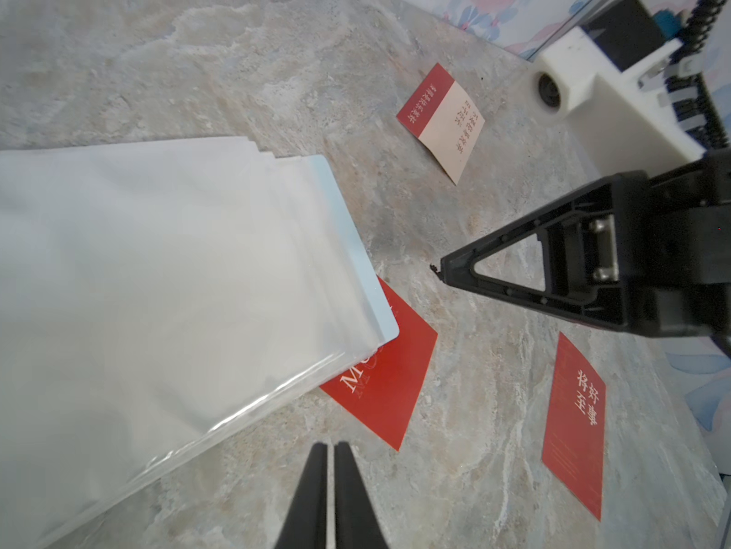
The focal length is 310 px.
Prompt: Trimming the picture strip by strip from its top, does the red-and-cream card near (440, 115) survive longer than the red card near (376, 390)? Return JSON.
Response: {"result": "no"}

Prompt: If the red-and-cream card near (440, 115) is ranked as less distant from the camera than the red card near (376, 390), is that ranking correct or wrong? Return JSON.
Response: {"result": "wrong"}

